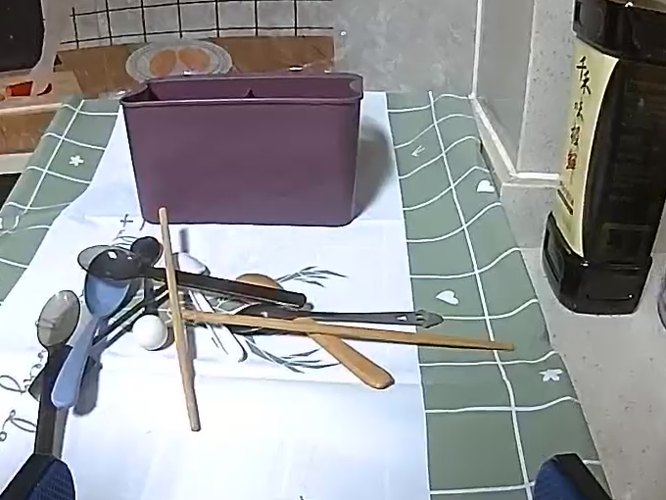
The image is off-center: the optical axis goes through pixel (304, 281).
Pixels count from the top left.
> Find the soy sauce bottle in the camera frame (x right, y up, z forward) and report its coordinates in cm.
(17.9, 14.6, 26.8)
